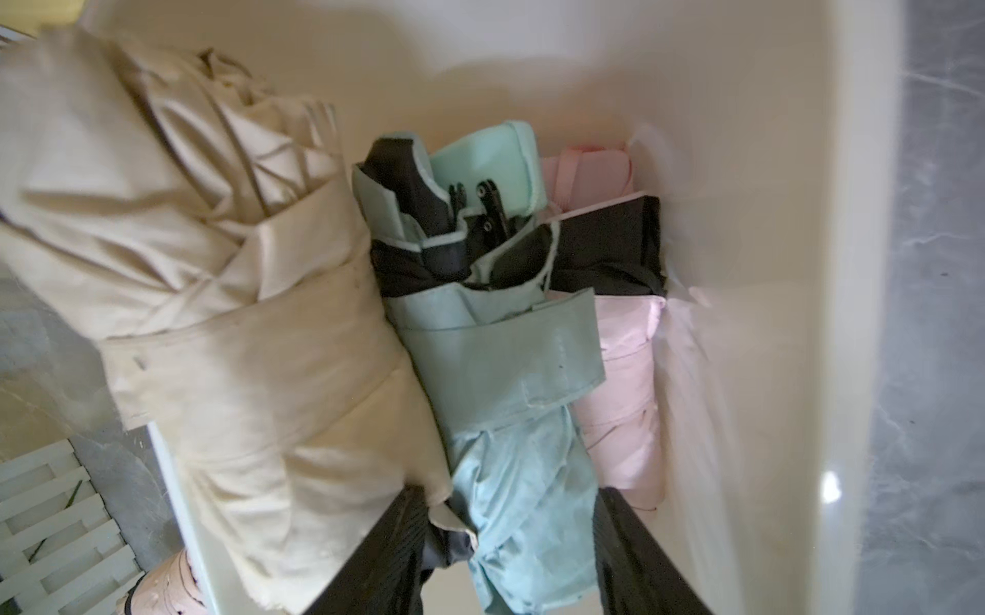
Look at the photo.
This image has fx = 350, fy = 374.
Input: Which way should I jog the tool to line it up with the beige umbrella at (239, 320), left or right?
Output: Left
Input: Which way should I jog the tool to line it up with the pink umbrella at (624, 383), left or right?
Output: Right
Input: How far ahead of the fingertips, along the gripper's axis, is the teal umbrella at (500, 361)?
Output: Around 22 mm
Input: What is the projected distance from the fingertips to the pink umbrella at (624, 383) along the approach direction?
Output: Around 58 mm
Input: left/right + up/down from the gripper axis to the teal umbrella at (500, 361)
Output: Left by 1 mm, up by 30 mm
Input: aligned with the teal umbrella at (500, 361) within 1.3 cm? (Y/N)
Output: N
